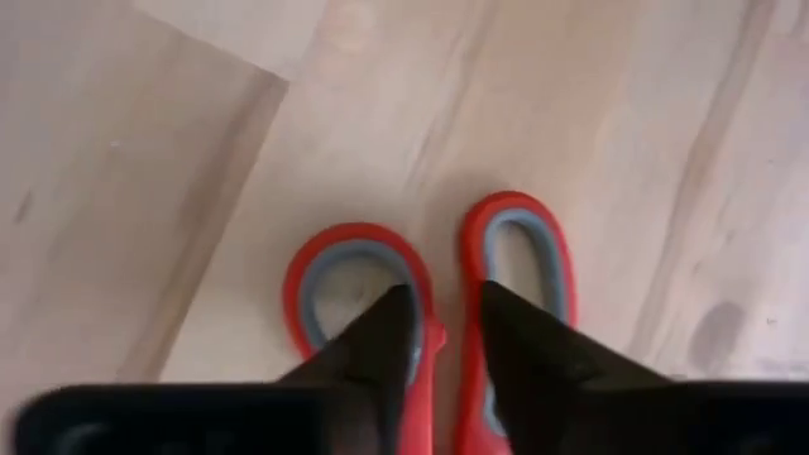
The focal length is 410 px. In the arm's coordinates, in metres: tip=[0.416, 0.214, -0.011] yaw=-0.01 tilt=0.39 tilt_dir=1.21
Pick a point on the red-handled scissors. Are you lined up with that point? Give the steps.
Red-handled scissors: pixel (424, 297)
Where the gripper would land: (452, 297)
Error right in the image ≈ -0.010 m
Error up in the image ≈ 0.002 m
Image right, in the arm's axes = (cos(yaw), sin(yaw)) = (cos(-0.01), sin(-0.01)) = (1.000, -0.010)
Image up, in the arm's axes = (-sin(yaw), cos(yaw)) = (0.010, 1.000)
Move = error right · image right + error up · image up = -0.010 · (1.000, -0.010) + 0.002 · (0.010, 1.000) = (-0.010, 0.002) m
Target = tip + move = (0.416, 0.214) + (-0.010, 0.002) = (0.406, 0.216) m
Distance to move = √((-0.010)² + 0.002²) = 0.010 m
Lined up (within 0.02 m)? 0.010 < 0.02, so yes
